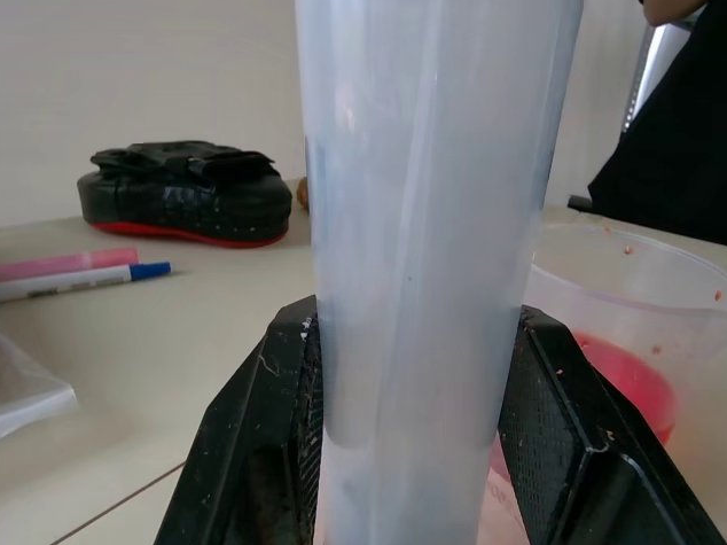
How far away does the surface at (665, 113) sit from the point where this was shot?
Estimated at 33.6 in.
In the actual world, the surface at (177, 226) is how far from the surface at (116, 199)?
About 2.4 in apart.
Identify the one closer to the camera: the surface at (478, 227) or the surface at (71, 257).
The surface at (478, 227) is in front.
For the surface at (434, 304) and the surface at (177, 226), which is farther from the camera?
The surface at (177, 226).
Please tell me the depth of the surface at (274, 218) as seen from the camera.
It's about 17.4 in away.
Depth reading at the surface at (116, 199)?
Roughly 16.2 in.
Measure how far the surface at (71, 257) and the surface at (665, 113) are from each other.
Estimated: 38.8 in.
